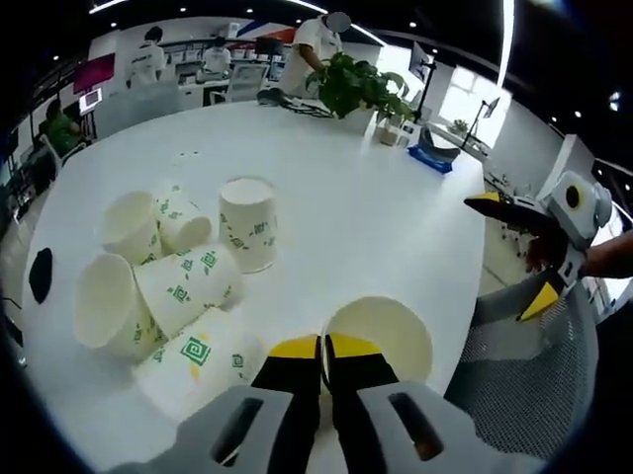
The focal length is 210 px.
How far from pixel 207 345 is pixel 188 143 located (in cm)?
53.5

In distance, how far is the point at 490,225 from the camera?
2290 mm

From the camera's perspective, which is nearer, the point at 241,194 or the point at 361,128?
the point at 241,194

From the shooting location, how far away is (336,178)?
0.414 meters

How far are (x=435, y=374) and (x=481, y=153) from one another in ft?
11.389

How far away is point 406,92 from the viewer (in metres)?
0.567

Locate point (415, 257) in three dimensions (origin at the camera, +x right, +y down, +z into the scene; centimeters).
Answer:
(14.3, 3.1, 29.1)

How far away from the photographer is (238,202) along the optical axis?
167 mm

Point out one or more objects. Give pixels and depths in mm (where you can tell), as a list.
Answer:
- white paper cup (388, 334): 128 mm
- grey mesh chair (534, 375)
- potted plant (356, 84): 539 mm
- round white table (337, 188): 385 mm

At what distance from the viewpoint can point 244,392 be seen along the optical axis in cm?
5.3

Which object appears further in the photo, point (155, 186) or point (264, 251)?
point (155, 186)

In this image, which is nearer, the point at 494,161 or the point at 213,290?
the point at 213,290

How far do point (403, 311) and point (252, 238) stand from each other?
14.3cm

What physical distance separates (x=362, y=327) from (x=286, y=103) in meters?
1.078

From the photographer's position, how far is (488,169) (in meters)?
3.347

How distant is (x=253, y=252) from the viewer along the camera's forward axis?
20.1cm

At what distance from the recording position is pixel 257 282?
0.211m

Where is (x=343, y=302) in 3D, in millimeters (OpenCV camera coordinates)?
(24, 71, 216)
